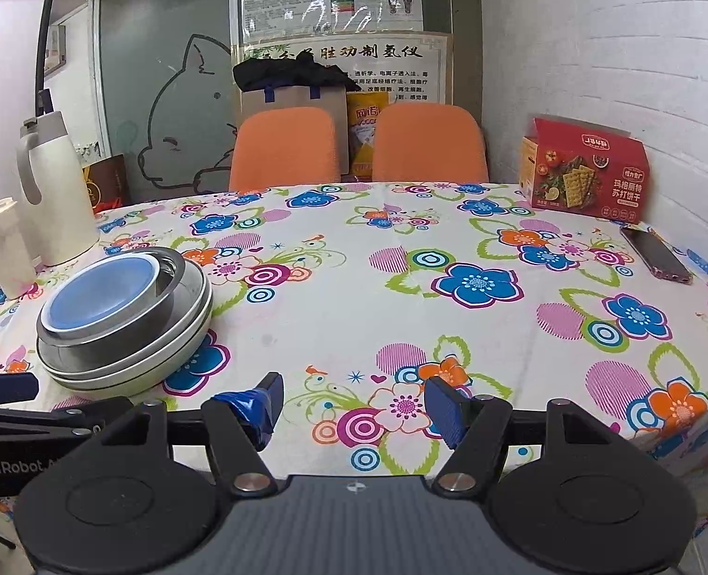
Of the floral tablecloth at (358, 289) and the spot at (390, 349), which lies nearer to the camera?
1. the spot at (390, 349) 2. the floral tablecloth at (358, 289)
1
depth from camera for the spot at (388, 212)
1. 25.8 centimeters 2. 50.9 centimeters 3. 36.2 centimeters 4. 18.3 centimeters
2
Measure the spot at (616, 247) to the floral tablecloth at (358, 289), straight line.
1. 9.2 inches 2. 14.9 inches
2
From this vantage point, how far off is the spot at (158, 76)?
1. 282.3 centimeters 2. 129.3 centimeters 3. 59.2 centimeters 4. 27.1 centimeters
2
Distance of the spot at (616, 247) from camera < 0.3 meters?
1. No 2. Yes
1
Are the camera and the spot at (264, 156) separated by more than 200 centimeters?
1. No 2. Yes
1
